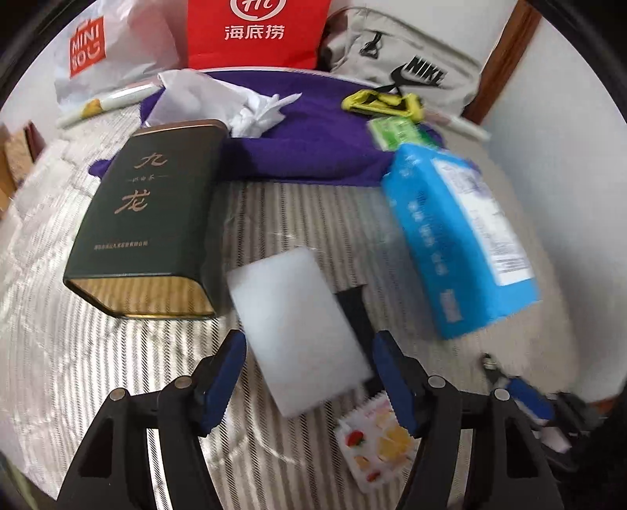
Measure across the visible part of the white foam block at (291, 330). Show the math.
Real size ≈ 4.9 cm
Edges: (251, 349), (341, 307)
Apparent size = √((341 - 251)² + (349 - 307)²) = 99 px
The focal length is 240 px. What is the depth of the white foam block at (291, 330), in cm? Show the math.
Depth = focal length × real size / apparent size = 240 × 4.9 / 99 = 11.9 cm
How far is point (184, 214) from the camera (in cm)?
9.4
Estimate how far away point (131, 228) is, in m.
0.085
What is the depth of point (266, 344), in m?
0.110
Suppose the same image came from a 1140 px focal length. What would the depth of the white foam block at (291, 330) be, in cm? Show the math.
Depth = focal length × real size / apparent size = 1140 × 4.9 / 99 = 56.4 cm
